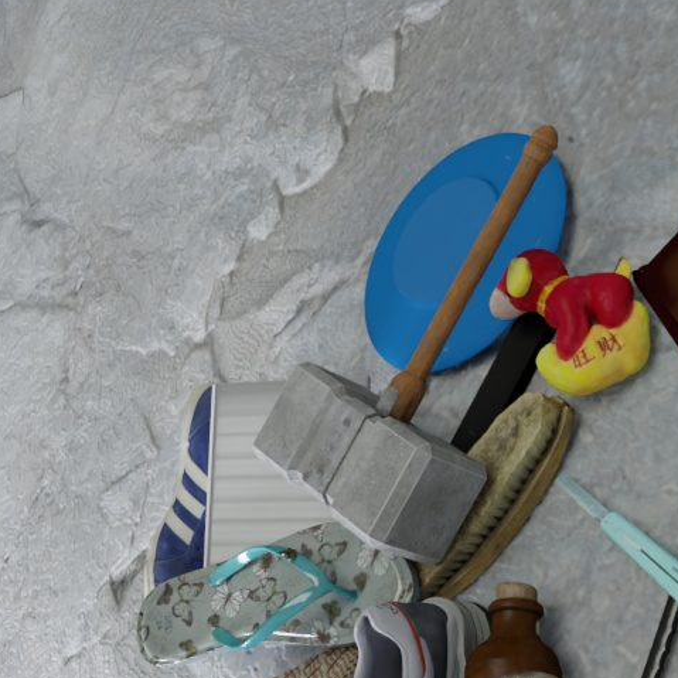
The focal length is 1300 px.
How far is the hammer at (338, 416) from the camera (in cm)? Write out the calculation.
Edges: (553, 129), (337, 520)
Actual span across the view ≈ 32.6 cm
Span in the image = √((553 - 337)² + (520 - 129)²) = 447 px
Distance from the camera = focal length × actual span / span in the image = 1300 × 32.6 / 447 = 94.8 cm
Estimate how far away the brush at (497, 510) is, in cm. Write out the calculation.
Edges: (557, 397), (423, 597)
Actual span across the view ≈ 18.1 cm
Span in the image = √((557 - 423)² + (597 - 397)²) = 241 px
Distance from the camera = focal length × actual span / span in the image = 1300 × 18.1 / 241 = 97.6 cm
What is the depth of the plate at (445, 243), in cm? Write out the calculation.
Edges: (530, 137), (383, 361)
Actual span across the view ≈ 22.5 cm
Span in the image = √((530 - 383)² + (361 - 137)²) = 268 px
Distance from the camera = focal length × actual span / span in the image = 1300 × 22.5 / 268 = 109.1 cm
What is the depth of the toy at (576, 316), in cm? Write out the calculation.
Edges: (491, 311), (648, 311)
Actual span across the view ≈ 11.7 cm
Span in the image = 648 - 491 = 157 px
Distance from the camera = focal length × actual span / span in the image = 1300 × 11.7 / 157 = 96.9 cm
